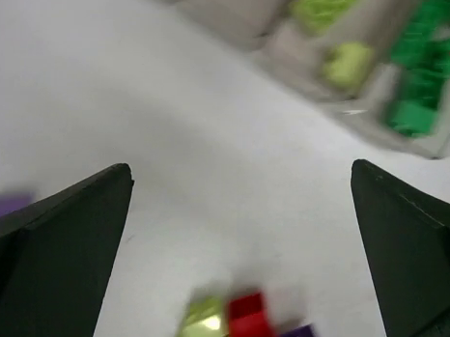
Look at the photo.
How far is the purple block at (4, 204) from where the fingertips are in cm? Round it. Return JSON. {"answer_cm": 26}
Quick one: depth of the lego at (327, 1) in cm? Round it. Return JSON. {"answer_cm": 31}
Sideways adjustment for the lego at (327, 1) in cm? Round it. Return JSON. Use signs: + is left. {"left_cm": -7}
